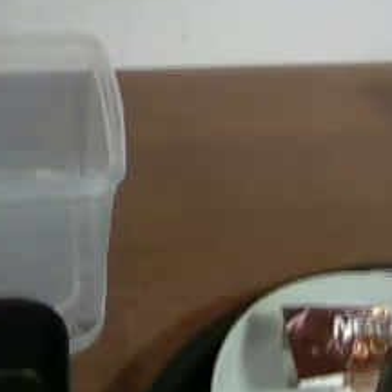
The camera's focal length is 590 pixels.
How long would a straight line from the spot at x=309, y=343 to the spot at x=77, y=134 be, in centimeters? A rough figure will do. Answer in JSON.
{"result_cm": 23}
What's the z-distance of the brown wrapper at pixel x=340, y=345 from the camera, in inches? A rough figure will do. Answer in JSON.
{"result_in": 11}
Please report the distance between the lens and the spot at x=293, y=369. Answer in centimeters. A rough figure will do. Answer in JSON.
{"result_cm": 28}
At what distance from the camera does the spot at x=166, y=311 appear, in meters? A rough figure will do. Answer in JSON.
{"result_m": 0.33}
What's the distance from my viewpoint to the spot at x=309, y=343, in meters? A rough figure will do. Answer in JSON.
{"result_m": 0.28}
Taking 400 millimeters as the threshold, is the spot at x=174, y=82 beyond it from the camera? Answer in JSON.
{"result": true}
